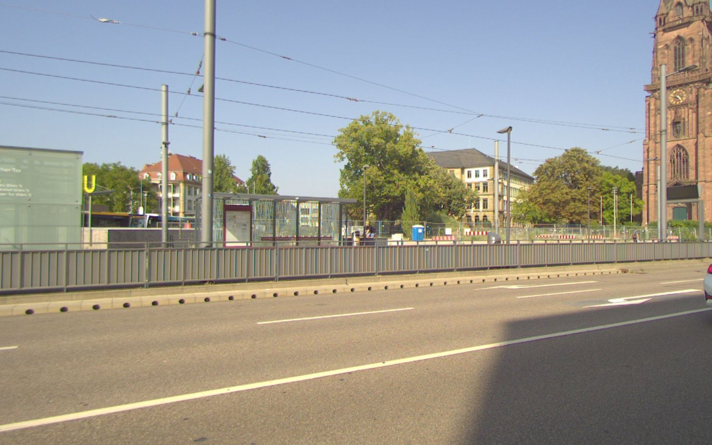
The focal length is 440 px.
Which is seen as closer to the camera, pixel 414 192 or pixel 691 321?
pixel 691 321

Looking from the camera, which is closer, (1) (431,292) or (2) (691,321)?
(2) (691,321)

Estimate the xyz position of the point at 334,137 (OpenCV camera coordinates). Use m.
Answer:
(-3.31, -13.15, 71.28)

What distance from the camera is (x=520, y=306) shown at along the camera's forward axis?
821cm

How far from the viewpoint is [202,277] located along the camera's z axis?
1016 centimetres

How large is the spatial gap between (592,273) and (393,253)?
7744mm

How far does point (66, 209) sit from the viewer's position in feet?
61.5

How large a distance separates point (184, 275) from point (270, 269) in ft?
6.44

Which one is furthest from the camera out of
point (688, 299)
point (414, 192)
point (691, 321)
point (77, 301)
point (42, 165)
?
point (414, 192)

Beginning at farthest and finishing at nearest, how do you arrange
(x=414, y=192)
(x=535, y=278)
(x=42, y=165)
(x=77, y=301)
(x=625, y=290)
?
(x=414, y=192) → (x=42, y=165) → (x=535, y=278) → (x=625, y=290) → (x=77, y=301)

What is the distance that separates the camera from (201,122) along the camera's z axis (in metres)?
10.3

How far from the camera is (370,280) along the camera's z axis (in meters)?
11.8

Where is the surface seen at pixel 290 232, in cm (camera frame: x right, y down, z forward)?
(-390, 56, 2670)

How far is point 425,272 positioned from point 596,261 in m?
8.42

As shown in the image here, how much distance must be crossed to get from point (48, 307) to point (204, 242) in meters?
3.08

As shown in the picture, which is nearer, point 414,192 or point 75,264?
point 75,264

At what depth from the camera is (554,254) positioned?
15.9 m

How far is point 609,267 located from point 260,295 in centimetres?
1356

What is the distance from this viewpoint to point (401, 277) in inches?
491

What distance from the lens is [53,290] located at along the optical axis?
8.94 metres

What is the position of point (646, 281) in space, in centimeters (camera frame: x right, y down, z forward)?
(838, 163, 1228)

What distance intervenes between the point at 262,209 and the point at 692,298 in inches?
725

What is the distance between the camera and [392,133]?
246 feet
